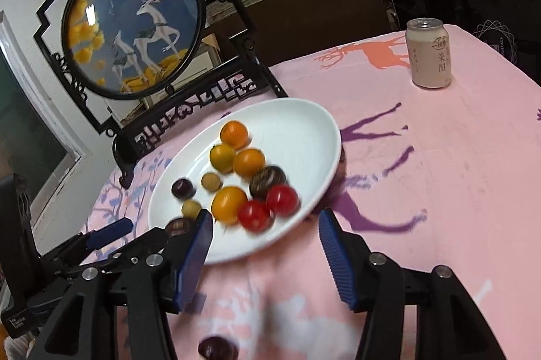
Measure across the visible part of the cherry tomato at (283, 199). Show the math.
Real span ≈ 2.8 cm
Edges: (271, 211), (294, 189)
Span in the image = √((294 - 271)² + (211 - 189)²) = 32 px
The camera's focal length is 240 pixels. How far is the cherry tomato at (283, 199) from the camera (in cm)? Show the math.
Depth = focal length · real span / span in the image = 240 · 2.8 / 32 = 21.0 cm
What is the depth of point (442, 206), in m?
0.157
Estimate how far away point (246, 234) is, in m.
0.222
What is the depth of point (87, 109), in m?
0.407
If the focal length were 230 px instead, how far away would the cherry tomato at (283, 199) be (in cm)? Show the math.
Depth = focal length · real span / span in the image = 230 · 2.8 / 32 = 20.1 cm
